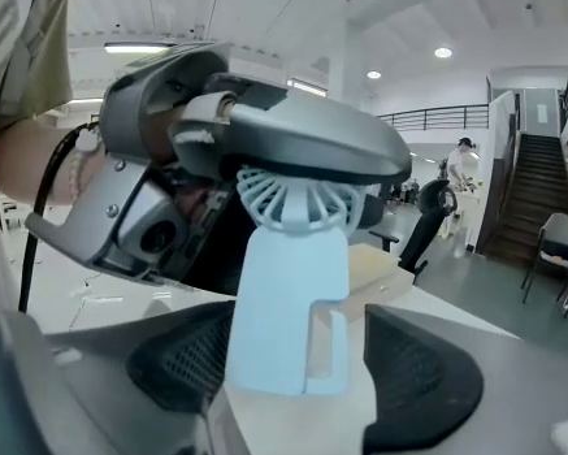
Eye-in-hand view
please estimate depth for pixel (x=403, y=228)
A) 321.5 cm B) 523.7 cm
A) 321.5 cm
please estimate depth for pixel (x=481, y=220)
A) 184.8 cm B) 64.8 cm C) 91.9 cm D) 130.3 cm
A) 184.8 cm
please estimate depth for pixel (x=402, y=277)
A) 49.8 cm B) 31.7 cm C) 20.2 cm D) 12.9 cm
A) 49.8 cm
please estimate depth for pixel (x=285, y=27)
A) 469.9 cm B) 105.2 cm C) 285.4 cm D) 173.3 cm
D) 173.3 cm
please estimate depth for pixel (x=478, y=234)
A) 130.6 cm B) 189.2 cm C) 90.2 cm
B) 189.2 cm
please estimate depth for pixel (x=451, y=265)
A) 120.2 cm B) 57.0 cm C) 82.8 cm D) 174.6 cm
D) 174.6 cm
